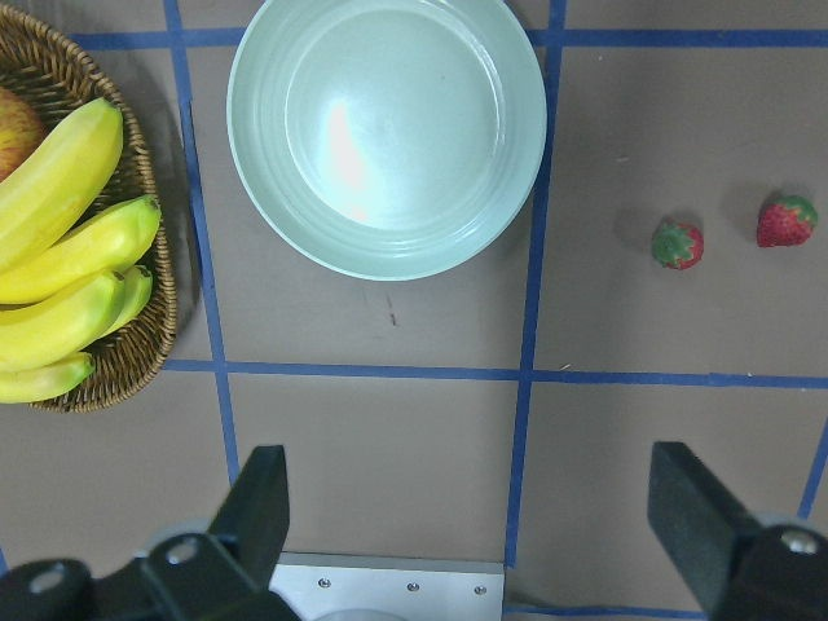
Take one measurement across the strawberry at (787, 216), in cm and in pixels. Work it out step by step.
Physical span ≈ 3.0 cm
Edge pixels: (787, 197), (787, 245)
Apparent span = 245 - 197 = 48 px
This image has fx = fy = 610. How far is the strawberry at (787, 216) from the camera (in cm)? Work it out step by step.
Distance = focal length · physical span / apparent span = 610 · 3.0 / 48 = 38.1 cm
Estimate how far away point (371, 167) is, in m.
0.401
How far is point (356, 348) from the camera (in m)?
0.460
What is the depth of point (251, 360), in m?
0.469
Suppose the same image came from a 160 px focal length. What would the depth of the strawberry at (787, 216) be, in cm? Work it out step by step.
Distance = focal length · physical span / apparent span = 160 · 3.0 / 48 = 10.0 cm
